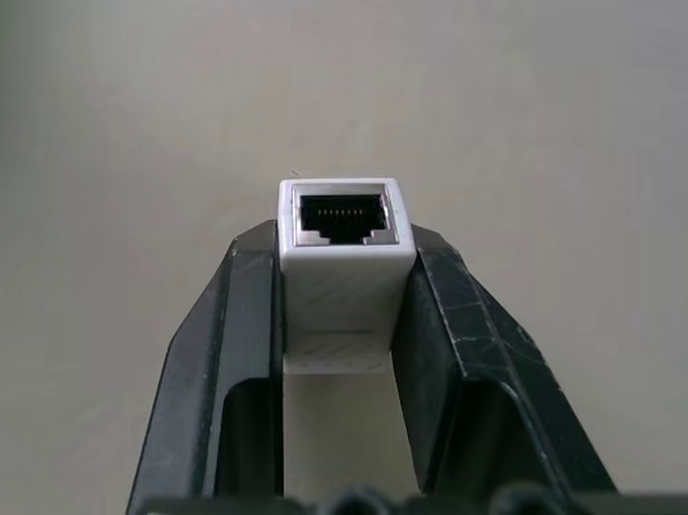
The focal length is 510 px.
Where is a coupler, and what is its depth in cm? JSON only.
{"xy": [342, 248], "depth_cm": 7.6}
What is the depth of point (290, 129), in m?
0.13
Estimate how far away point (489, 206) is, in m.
0.12
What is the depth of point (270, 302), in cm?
6.8
